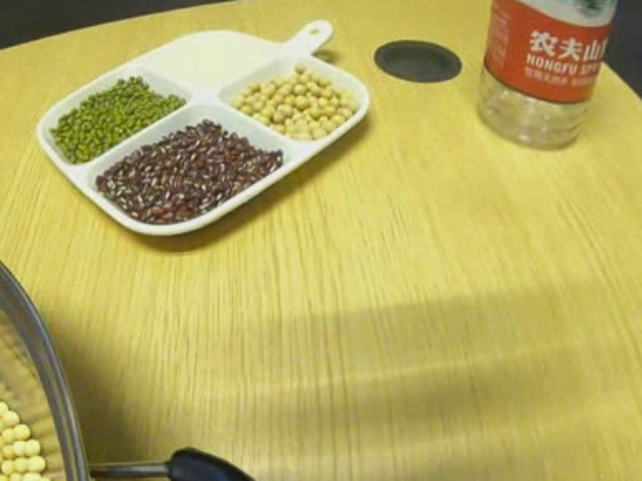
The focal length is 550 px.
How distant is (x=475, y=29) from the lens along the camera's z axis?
1.188 feet

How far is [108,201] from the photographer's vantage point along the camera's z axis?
0.754 ft

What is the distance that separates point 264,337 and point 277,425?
0.129 feet

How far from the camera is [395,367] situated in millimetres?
184

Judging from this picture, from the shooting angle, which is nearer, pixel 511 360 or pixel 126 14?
pixel 511 360

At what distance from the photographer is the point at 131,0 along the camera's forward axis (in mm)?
419

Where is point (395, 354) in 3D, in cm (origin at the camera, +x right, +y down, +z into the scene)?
(2.8, 4.5, 18.7)

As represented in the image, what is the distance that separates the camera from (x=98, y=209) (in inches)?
9.82

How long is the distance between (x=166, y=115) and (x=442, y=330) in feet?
0.632

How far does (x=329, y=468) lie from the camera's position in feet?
0.519

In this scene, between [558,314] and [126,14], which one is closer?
[558,314]

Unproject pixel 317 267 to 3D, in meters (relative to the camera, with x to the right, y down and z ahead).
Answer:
(-0.001, 0.012, 0.216)

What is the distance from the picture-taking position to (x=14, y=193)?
26.6 centimetres

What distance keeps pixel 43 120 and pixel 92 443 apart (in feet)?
0.731

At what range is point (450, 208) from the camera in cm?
23.6

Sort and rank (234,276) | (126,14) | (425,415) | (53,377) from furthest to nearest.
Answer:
(126,14), (234,276), (425,415), (53,377)

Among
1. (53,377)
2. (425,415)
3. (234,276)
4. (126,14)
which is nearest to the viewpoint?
(53,377)

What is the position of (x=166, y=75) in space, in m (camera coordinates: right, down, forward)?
(-0.089, -0.117, 0.304)

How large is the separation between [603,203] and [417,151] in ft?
0.325

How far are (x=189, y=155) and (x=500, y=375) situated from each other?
0.180 m

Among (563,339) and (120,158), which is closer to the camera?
(563,339)

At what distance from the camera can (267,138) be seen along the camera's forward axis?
0.820 feet

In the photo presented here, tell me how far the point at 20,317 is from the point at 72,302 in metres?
0.094
